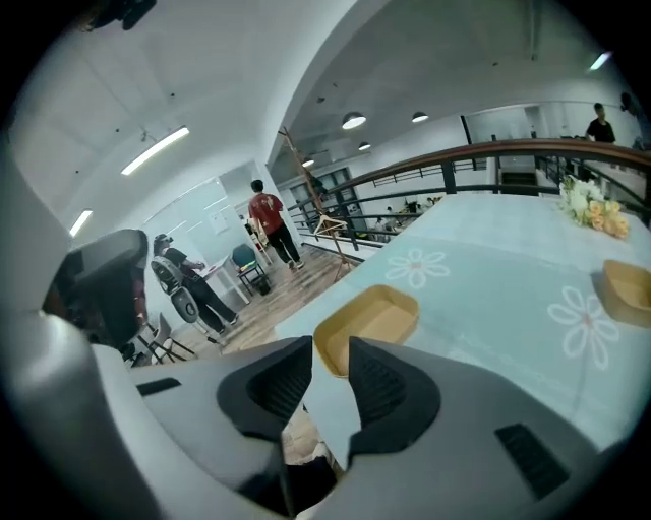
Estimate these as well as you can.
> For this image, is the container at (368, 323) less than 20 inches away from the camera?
Yes
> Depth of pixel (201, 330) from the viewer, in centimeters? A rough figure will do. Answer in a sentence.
The distance from the camera to pixel (201, 330) is 199 centimeters.
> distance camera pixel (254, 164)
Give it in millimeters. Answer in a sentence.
Relative to the camera, pixel (254, 164) sits at a depth of 2855 millimeters.
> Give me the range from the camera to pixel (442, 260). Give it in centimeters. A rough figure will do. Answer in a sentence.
Relative to the camera, pixel (442, 260) sits at a depth of 37 centimeters.
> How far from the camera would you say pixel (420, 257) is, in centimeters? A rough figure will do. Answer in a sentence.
In this image, the depth of pixel (420, 257) is roughly 42 centimeters.
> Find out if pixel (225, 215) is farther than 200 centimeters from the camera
Yes
